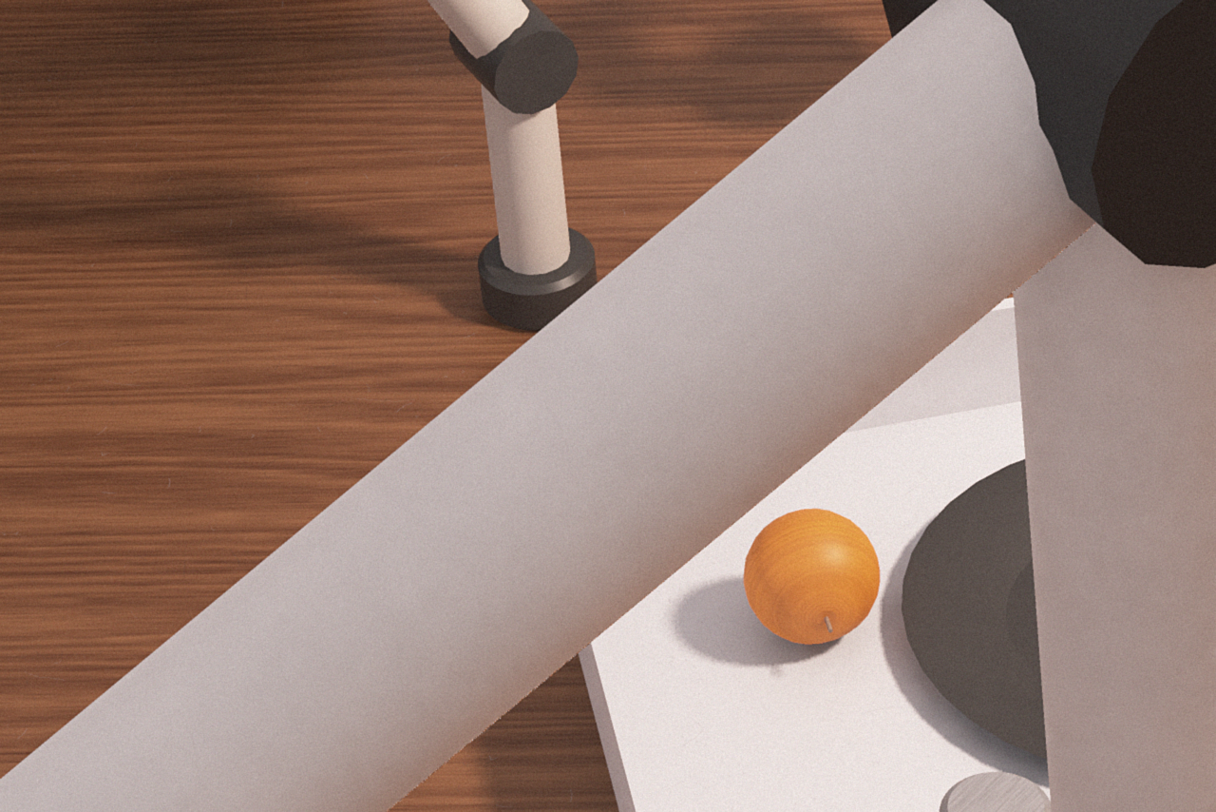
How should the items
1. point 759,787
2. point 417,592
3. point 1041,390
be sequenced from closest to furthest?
point 417,592 < point 1041,390 < point 759,787

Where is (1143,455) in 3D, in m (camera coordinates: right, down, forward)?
(0.155, 0.014, 0.990)

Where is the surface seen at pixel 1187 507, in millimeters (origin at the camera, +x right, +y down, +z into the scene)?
(170, 30, 1004)

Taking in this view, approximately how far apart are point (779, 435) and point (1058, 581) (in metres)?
0.174

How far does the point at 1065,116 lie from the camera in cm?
88.6

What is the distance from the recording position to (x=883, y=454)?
78.65 inches

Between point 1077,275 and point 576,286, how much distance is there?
1.159 metres

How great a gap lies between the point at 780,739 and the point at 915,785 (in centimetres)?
7.9

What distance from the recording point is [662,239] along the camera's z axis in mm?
923

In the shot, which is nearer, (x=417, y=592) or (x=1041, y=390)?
(x=417, y=592)

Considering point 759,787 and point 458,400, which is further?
point 759,787

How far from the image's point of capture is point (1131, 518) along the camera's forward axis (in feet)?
3.306

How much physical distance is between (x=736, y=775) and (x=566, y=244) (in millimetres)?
429

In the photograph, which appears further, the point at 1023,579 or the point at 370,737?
the point at 1023,579

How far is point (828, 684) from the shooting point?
1.856m

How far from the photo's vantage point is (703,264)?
90.4 cm

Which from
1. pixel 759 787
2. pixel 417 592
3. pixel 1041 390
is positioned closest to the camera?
pixel 417 592

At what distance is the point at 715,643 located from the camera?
74.28 inches

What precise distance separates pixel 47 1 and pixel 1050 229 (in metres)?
1.641

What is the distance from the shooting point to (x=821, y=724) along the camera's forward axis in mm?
1833

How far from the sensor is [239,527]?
1.995m

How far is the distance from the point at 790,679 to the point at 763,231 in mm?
981

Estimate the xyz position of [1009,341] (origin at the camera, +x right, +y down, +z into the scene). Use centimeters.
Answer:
(23.4, -3.7, 199.5)
